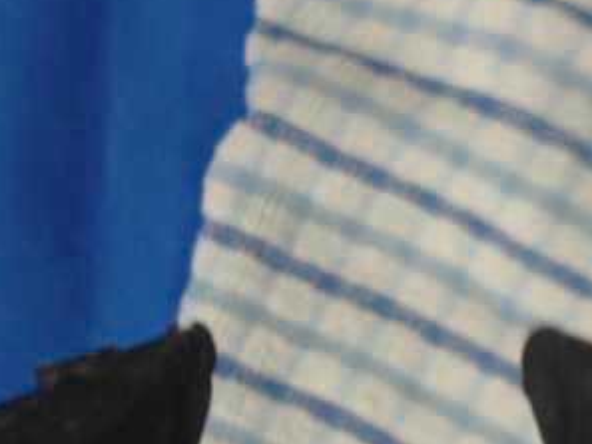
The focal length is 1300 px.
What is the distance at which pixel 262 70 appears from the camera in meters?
0.30

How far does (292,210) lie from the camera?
0.29m

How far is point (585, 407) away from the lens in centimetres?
12.6

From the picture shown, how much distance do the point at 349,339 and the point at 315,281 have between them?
1.5 centimetres

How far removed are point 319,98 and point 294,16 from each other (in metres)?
0.02

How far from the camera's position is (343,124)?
0.29 m

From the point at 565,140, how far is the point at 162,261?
0.311 feet

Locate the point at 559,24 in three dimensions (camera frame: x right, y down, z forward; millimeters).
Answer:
(59, -45, 293)

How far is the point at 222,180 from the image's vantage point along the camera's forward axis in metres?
0.30

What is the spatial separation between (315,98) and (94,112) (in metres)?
0.05

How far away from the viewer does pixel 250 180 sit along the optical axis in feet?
0.97

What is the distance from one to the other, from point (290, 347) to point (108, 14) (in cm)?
9.0

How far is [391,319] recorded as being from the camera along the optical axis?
285 mm

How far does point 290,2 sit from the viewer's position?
0.30 meters

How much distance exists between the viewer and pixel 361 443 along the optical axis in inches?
11.02

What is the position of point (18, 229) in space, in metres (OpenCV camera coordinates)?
(-0.063, 0.002, 0.299)

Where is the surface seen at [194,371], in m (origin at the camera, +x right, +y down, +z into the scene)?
(-0.011, 0.017, 0.145)

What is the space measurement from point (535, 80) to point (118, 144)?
96 mm
